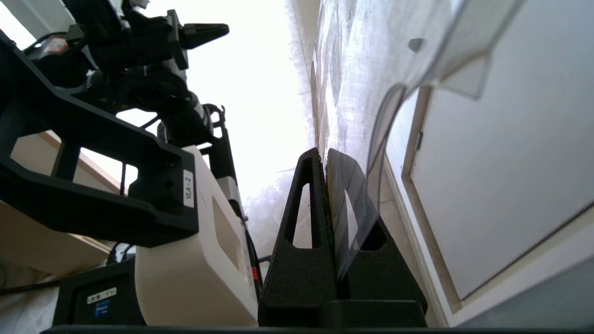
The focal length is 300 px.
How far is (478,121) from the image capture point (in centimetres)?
66.5

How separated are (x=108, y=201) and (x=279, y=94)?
188.0cm

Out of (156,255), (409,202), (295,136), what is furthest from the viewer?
(295,136)

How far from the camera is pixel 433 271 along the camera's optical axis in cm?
109.2

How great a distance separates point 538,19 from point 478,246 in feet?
1.821

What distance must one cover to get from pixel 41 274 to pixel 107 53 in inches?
62.31

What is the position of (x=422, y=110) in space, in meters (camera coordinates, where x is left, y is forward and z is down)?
(-0.403, 0.971, -0.180)

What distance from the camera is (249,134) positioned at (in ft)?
6.097

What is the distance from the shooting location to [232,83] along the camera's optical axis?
2194mm

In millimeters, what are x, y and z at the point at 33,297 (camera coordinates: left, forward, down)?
(1256, 1418, 627)

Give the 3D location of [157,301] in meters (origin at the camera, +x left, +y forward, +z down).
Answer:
(0.119, 0.254, 0.115)

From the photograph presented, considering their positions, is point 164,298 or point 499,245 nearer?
point 164,298

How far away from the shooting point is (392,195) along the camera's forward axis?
144.1 centimetres

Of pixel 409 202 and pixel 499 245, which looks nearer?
pixel 499 245

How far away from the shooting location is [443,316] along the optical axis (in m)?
1.052

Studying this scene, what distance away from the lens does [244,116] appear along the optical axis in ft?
6.453

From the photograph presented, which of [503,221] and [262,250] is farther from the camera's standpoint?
[262,250]

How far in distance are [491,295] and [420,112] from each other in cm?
55.9

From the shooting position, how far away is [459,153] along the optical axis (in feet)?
2.580

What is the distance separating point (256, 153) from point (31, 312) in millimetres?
1291

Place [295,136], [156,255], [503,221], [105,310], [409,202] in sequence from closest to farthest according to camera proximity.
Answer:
[156,255] < [105,310] < [503,221] < [409,202] < [295,136]

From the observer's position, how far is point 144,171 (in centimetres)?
28.2

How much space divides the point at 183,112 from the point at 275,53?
187.5 centimetres
